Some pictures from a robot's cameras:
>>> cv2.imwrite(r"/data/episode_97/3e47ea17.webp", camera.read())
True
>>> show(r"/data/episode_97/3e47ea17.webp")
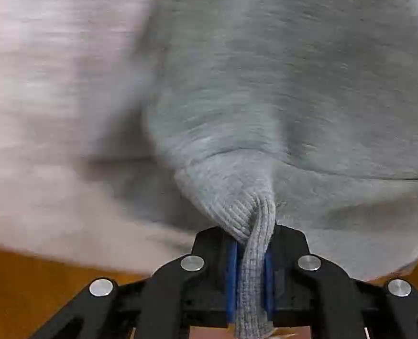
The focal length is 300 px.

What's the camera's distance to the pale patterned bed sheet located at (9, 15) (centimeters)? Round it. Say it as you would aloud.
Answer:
fourteen centimetres
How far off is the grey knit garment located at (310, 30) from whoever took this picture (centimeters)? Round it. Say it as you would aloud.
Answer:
fourteen centimetres
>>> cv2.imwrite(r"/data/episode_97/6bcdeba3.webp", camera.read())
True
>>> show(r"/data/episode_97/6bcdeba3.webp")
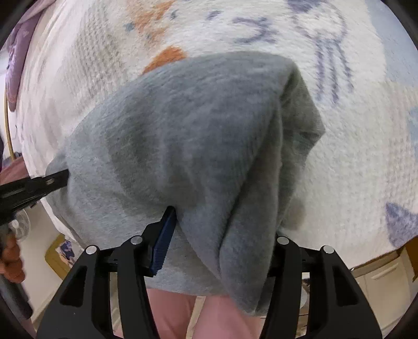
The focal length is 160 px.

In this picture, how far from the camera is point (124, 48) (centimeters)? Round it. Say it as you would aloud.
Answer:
twelve centimetres
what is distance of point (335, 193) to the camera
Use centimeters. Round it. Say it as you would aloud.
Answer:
twelve centimetres
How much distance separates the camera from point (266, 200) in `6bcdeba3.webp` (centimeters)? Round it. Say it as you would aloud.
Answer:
eight centimetres
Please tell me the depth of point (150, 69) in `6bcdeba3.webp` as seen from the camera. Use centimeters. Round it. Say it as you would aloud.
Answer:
twelve centimetres
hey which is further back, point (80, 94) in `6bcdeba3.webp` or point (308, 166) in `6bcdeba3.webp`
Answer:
point (80, 94) in `6bcdeba3.webp`
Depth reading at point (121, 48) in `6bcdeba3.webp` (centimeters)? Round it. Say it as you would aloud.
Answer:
twelve centimetres
